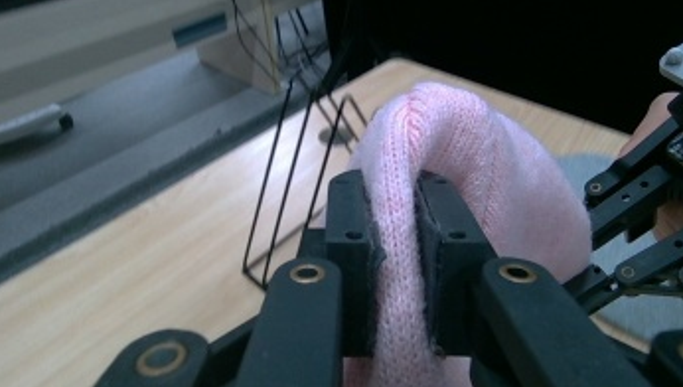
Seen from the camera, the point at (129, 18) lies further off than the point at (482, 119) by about 1.2 meters.
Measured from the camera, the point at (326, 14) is 1.5 meters away.
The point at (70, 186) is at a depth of 1.4 meters.
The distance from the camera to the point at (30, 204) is 1.4 meters.
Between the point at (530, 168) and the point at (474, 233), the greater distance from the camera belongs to the point at (530, 168).
